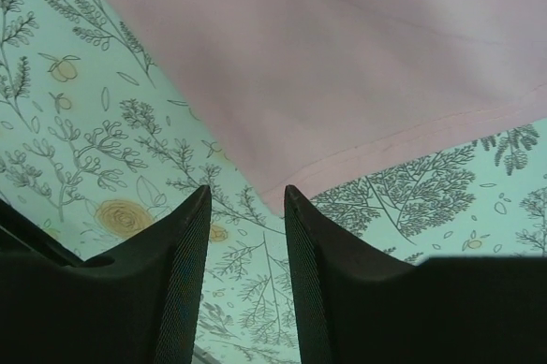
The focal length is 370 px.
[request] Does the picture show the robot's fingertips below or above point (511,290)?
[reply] above
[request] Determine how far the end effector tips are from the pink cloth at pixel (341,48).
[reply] 7.2 centimeters
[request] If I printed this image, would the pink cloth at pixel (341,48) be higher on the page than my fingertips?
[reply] yes
